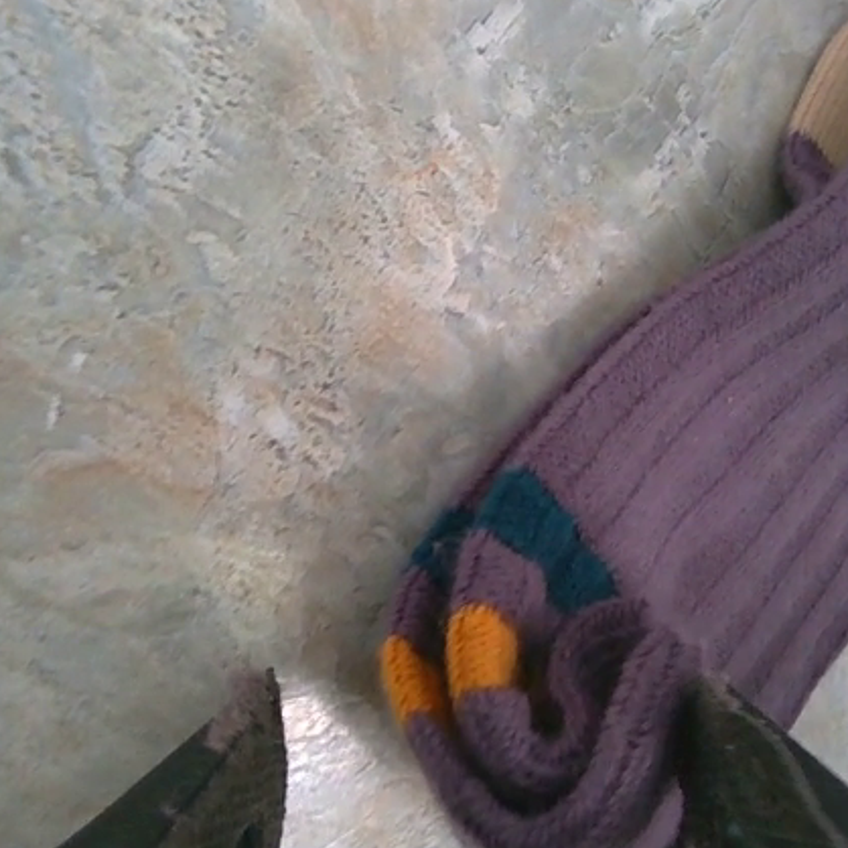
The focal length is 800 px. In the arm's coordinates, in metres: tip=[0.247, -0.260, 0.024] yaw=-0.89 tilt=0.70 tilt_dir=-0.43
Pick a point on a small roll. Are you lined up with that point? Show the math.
Small roll: at (538, 733)
Where the gripper would land if it went straight down: (485, 725)
Offset right in the image ~ 0.006 m
Offset up in the image ~ -0.001 m
Image right, in the arm's axes = (cos(yaw), sin(yaw)) = (cos(-0.89), sin(-0.89)) = (0.629, -0.777)
Image up, in the arm's axes = (-sin(yaw), cos(yaw)) = (0.777, 0.629)
Move = offset right * image right + offset up * image up = 0.006 * (0.629, -0.777) + (-0.001) * (0.777, 0.629) = (0.003, -0.005) m
New position = tip + move = (0.247, -0.260) + (0.003, -0.005) = (0.250, -0.265) m
Length of the move = sqrt(0.003**2 + (-0.005)**2) = 0.006 m
Lined up (within 0.02 m)? 0.006 < 0.02, so yes
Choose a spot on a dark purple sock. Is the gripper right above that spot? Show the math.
Dark purple sock: at (782, 408)
Where the gripper would land if it went straight down: (485, 725)
Offset right in the image ~ 0.066 m
Offset up in the image ~ 0.032 m
Image right, in the arm's axes = (cos(yaw), sin(yaw)) = (cos(-0.89), sin(-0.89)) = (0.629, -0.777)
Image up, in the arm's axes = (-sin(yaw), cos(yaw)) = (0.777, 0.629)
Move = offset right * image right + offset up * image up = 0.066 * (0.629, -0.777) + 0.032 * (0.777, 0.629) = (0.066, -0.031) m
New position = tip + move = (0.247, -0.260) + (0.066, -0.031) = (0.313, -0.291) m
Length of the move = sqrt(0.066**2 + (-0.031)**2) = 0.073 m
Lined up (within 0.02 m)? 0.073 >= 0.02, so no
